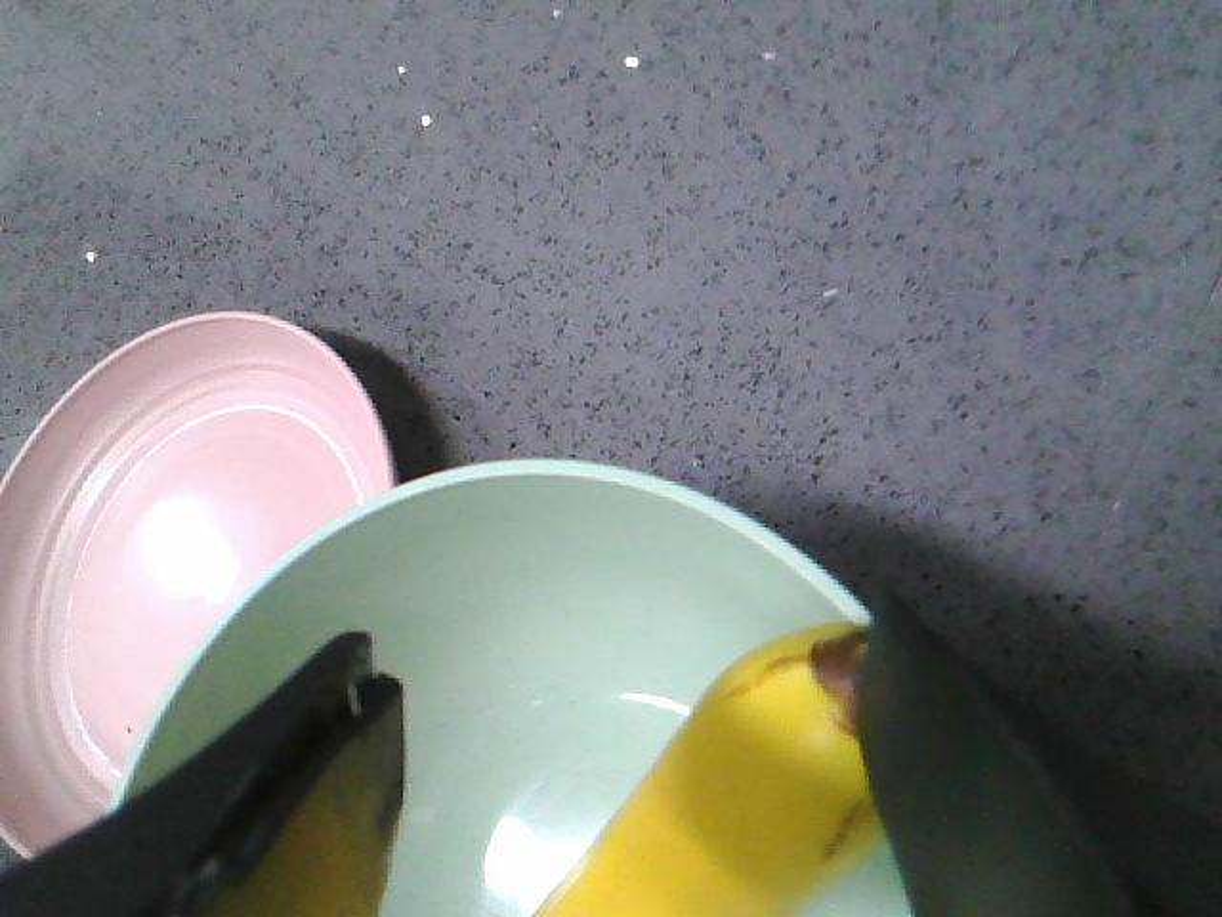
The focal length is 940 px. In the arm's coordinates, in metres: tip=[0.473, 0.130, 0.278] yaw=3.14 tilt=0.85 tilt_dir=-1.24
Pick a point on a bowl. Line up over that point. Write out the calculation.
Bowl: pixel (514, 574)
Where the gripper would land: (718, 732)
Offset right in the image: about -0.061 m
Offset up in the image: about 0.046 m
Image right, in the arm's axes = (cos(yaw), sin(yaw)) = (cos(3.14), sin(3.14)) = (-1.000, 0.002)
Image up, in the arm's axes = (-sin(yaw), cos(yaw)) = (-0.002, -1.000)
Move = offset right * image right + offset up * image up = -0.061 * (-1.000, 0.002) + 0.046 * (-0.002, -1.000) = (0.061, -0.046) m
New position = tip + move = (0.473, 0.130) + (0.061, -0.046) = (0.534, 0.084) m
Length of the move = sqrt(0.061^2 + (-0.046)^2) = 0.076 m
Lined up already (within 0.02 m)? 0.076 >= 0.02, so no
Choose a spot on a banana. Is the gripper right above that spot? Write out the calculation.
Banana: pixel (766, 786)
Where the gripper would land: (718, 732)
Offset right in the image: about 0.007 m
Offset up in the image: about -0.009 m
Image right, in the arm's axes = (cos(yaw), sin(yaw)) = (cos(3.14), sin(3.14)) = (-1.000, 0.002)
Image up, in the arm's axes = (-sin(yaw), cos(yaw)) = (-0.002, -1.000)
Move = offset right * image right + offset up * image up = 0.007 * (-1.000, 0.002) + (-0.009) * (-0.002, -1.000) = (-0.007, 0.009) m
New position = tip + move = (0.473, 0.130) + (-0.007, 0.009) = (0.466, 0.139) m
Length of the move = sqrt((-0.007)^2 + 0.009^2) = 0.011 m
Lined up (within 0.02 m)? 0.011 < 0.02, so yes
